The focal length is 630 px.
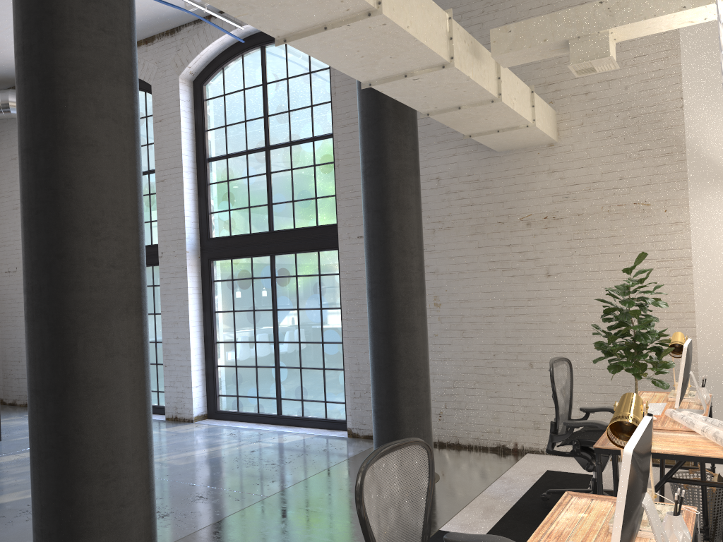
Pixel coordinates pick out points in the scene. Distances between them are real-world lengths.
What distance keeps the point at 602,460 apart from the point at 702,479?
789 mm

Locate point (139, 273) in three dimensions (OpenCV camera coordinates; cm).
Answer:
(-102, -3, 289)

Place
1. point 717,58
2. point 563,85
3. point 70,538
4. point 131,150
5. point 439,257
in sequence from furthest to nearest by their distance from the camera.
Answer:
point 439,257 → point 563,85 → point 717,58 → point 131,150 → point 70,538

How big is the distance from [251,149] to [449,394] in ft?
13.7

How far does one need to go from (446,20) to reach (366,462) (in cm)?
268

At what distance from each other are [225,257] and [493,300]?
3.90 m

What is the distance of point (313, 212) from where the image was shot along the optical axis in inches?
309

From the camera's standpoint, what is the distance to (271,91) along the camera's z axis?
321 inches

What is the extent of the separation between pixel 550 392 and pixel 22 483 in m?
5.13

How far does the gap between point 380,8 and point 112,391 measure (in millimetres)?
2137

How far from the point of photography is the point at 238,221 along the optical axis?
8480 mm

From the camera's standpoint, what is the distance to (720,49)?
92.0 inches

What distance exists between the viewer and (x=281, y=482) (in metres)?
5.61

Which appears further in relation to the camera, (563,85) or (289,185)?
(289,185)

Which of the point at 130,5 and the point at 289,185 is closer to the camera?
the point at 130,5

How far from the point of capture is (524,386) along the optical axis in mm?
6170

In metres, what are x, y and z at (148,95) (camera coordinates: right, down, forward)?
(-3.18, -2.77, 9.37)

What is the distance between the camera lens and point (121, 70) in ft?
9.32

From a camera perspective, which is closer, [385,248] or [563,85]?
[385,248]

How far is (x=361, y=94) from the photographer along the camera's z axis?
215 inches

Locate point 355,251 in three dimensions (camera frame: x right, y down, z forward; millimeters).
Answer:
(-69, -333, 7156)

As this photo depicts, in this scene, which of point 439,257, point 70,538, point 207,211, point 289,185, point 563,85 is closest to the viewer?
point 70,538

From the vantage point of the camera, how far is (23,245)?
2.76 m
